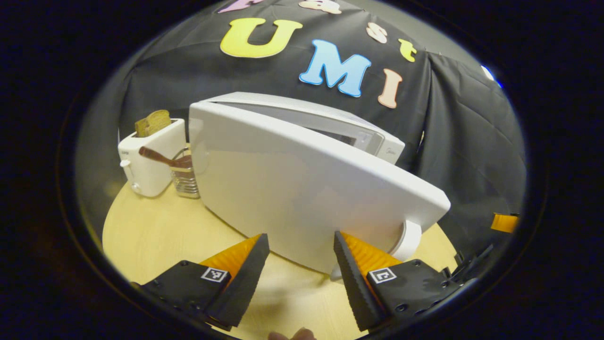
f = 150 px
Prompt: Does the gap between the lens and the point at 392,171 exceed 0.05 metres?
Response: yes

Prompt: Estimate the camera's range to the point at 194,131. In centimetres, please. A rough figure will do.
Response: Depth: 18 centimetres.

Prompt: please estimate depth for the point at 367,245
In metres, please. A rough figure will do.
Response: 0.11 metres or so.

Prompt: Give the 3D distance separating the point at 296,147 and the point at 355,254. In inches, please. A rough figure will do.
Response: Best guess: 4 inches.

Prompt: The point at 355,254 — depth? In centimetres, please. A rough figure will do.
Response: Estimated at 10 centimetres.

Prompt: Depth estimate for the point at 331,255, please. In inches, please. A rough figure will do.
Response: About 7 inches.

